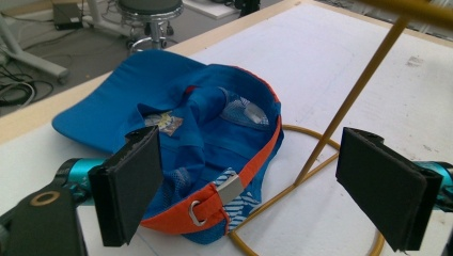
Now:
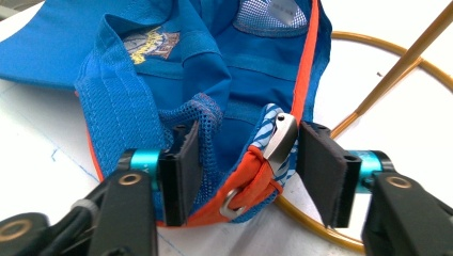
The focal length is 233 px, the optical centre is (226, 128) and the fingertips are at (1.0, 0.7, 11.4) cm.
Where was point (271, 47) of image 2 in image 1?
[242, 134]
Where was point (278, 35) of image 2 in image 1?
[248, 126]
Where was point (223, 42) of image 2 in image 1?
[212, 127]
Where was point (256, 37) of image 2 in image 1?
[234, 125]
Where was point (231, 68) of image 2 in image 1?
[213, 148]
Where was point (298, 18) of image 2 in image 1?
[263, 121]
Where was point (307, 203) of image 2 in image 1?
[255, 244]
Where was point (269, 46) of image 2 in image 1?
[241, 133]
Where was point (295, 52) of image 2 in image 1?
[257, 140]
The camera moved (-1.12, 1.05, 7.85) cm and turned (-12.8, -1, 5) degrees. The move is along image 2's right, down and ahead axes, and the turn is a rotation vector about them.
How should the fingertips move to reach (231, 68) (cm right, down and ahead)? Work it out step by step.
Match in image 1: (213, 148)
Lens distortion: small
With the camera's turn undone = (213, 148) rotated by (12.8, 1, -5) degrees = (217, 97)
Parallax in y = 97 - 68 = 29 px
Pixels from centre = 97 - 128 = -31 px
Depth = (focal length × move down - pixels from centre × move ahead) / parallax = (233 × 1.05 - (-31) × 7.85) / 29 = (244.65 - (-243.35)) / 29 = 488 / 29 = 16.8 cm
Right of the camera = (x - centre x) × depth / focal length = (231 - 226) × 16.8 / 233 = 0.4 cm
Down from the camera = (y - centre y) × depth / focal length = (68 - 128) × 16.8 / 233 = -4.3 cm
Offset = (right, down, depth) - fingertips = (0.4, -4.3, 16.8) - (1.0, 0.7, 11.4) = (-0.6, -5.0, 5.4) cm
Between the fingers? no
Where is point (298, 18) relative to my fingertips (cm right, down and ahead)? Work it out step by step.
Match in image 1: (263, 121)
Lens distortion: small
With the camera's turn undone = (263, 121) rotated by (12.8, 1, -5) degrees = (265, 64)
Parallax in y = 64 - 18 = 46 px
Pixels from centre = 64 - 128 = -64 px
Depth = (focal length × move down - pixels from centre × move ahead) / parallax = (233 × 1.05 - (-64) × 7.85) / 46 = (244.65 - (-502.4)) / 46 = 747.05 / 46 = 16.2 cm
Right of the camera = (x - centre x) × depth / focal length = (298 - 226) × 16.2 / 233 = 5.0 cm
Down from the camera = (y - centre y) × depth / focal length = (18 - 128) × 16.2 / 233 = -7.6 cm
Offset = (right, down, depth) - fingertips = (5.0, -7.6, 16.2) - (1.0, 0.7, 11.4) = (4.0, -8.3, 4.8) cm
Between the fingers? no
